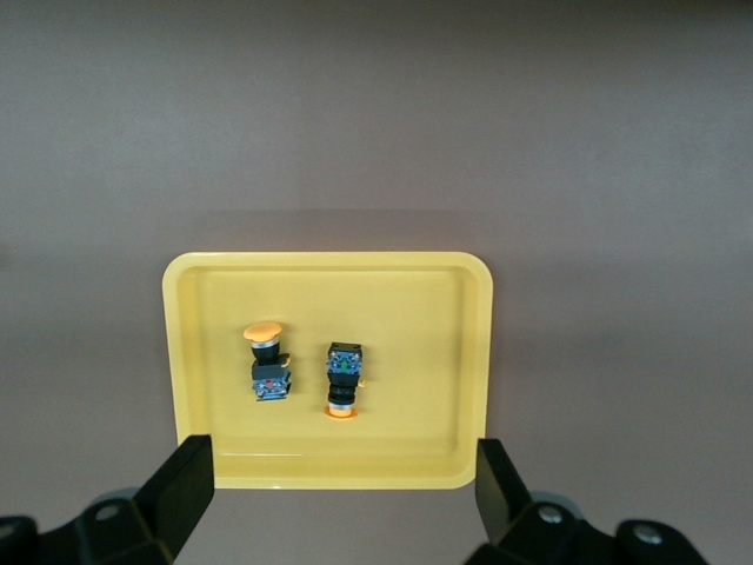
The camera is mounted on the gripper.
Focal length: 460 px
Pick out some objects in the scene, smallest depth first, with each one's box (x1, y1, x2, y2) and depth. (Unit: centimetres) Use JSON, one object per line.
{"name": "small toy figure", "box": [325, 343, 362, 419], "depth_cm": 47.1}
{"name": "small toy figure", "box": [244, 321, 291, 401], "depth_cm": 47.2}
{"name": "yellow tray", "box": [164, 252, 493, 488], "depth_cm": 49.2}

